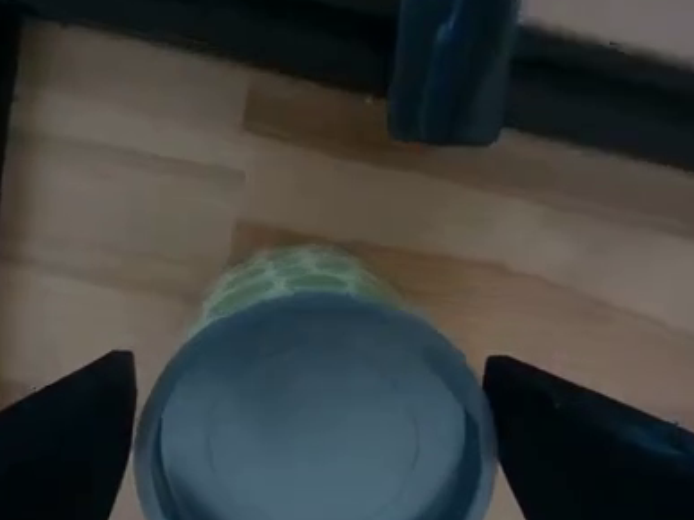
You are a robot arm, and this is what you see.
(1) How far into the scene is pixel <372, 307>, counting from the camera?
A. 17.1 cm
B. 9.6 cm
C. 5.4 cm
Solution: B
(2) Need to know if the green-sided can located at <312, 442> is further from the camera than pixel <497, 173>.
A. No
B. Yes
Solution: A
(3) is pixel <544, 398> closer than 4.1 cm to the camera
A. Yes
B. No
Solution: B
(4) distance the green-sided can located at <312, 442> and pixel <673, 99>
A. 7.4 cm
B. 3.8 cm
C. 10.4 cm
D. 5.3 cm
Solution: C
